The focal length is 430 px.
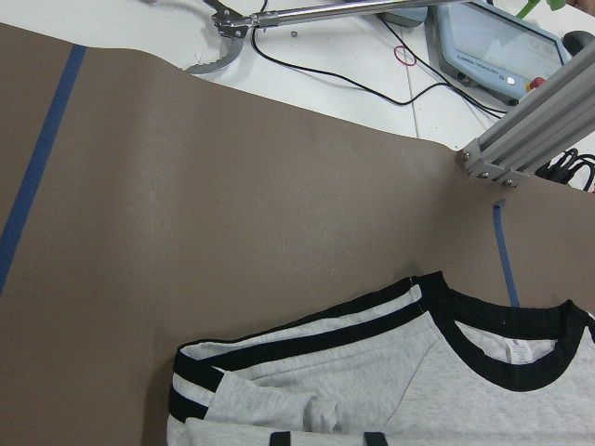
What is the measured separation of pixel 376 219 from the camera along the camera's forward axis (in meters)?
0.376

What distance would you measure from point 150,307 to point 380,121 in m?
0.434

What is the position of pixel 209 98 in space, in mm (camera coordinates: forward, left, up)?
(368, 75, 108)

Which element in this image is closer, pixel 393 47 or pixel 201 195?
pixel 201 195

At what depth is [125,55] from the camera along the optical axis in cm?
35.3

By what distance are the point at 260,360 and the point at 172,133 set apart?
0.608 feet

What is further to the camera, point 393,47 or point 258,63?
point 393,47

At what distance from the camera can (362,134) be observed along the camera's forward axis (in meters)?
0.417

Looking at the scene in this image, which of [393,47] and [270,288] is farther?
[393,47]

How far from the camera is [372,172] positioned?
1.310 feet

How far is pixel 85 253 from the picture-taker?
274 millimetres

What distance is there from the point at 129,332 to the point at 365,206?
0.214 m

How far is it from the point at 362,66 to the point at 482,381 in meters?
0.470

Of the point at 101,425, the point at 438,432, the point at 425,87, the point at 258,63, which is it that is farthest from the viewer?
the point at 425,87

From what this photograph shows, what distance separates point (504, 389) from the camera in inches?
13.58

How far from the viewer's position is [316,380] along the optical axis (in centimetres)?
29.4

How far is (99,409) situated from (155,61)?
268 mm

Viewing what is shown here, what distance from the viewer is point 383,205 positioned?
387 mm

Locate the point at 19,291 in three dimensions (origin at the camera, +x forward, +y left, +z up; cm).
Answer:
(25.1, 16.2, -3.8)

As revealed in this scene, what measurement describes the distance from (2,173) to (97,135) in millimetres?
66

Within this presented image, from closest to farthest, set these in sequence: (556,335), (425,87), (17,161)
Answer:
(17,161), (556,335), (425,87)

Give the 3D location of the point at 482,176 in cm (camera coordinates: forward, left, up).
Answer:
(43.9, -18.7, 5.0)

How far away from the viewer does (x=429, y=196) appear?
1.355 ft
